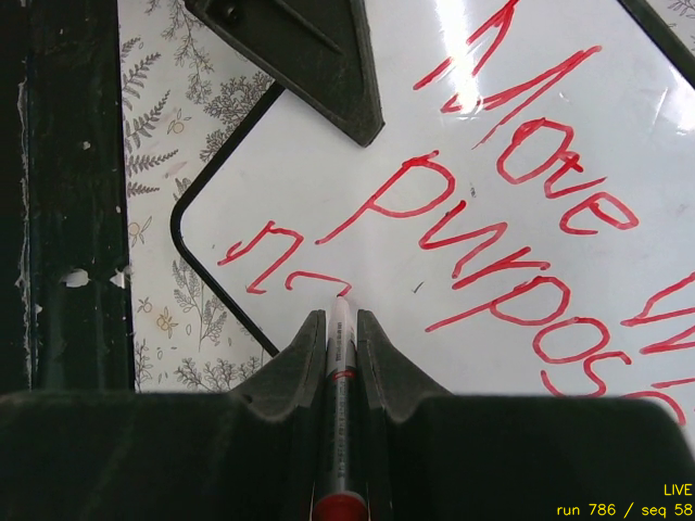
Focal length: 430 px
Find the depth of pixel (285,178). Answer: around 19.6 centimetres
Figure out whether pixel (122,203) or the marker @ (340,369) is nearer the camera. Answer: the marker @ (340,369)
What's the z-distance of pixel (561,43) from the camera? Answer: around 15.4 centimetres
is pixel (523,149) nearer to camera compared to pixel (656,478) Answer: nope
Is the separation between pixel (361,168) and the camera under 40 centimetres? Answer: yep
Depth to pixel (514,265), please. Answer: around 17.7 centimetres
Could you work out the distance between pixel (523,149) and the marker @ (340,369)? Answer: around 11.6 centimetres
